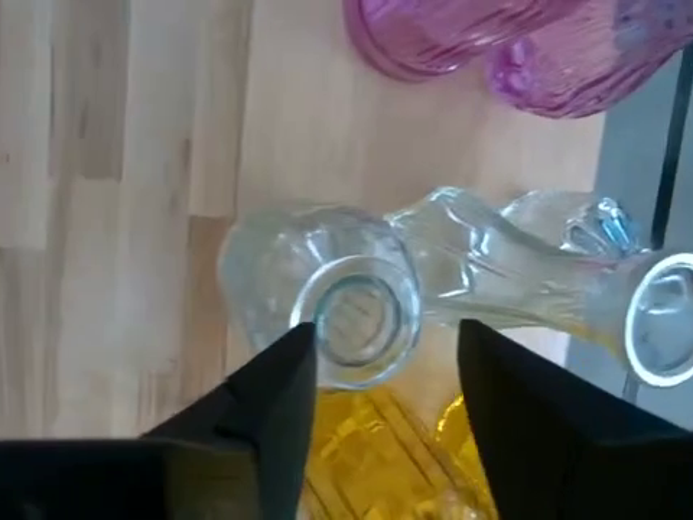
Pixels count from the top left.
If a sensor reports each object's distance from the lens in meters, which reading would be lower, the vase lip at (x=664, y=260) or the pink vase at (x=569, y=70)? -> the vase lip
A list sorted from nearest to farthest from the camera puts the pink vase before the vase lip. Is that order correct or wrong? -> wrong
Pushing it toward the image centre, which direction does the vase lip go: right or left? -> left
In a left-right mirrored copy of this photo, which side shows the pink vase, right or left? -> left
